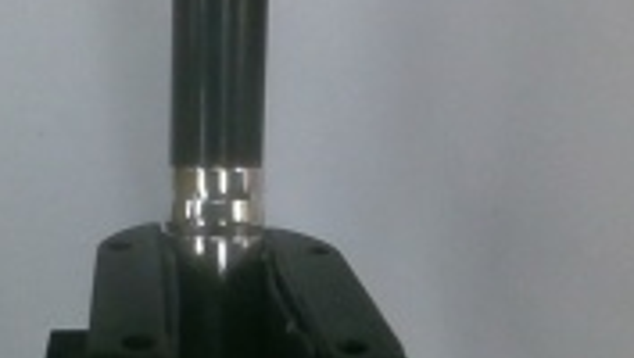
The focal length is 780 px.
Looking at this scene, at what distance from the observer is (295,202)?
0.551 ft

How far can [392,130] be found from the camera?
0.172 meters

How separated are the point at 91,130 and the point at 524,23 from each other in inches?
3.70

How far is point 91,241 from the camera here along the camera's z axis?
0.536ft

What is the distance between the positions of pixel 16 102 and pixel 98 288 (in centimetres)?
10.7

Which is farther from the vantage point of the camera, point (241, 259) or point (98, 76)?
point (98, 76)

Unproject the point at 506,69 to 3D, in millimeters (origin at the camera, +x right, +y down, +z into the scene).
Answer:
(38, -22, 176)

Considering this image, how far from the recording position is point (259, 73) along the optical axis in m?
0.090

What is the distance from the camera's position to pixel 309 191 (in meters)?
0.169

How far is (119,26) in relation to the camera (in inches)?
6.77

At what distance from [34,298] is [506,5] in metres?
0.118

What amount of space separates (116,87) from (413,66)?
0.064 m

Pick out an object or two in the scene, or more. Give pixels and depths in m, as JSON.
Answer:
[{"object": "pen", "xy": [220, 16], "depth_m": 0.086}]

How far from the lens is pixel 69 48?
170mm

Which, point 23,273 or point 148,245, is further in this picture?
point 23,273

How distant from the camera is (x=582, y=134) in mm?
175

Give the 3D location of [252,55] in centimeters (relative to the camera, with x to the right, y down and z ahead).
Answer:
(-0.7, -1.4, 8.8)
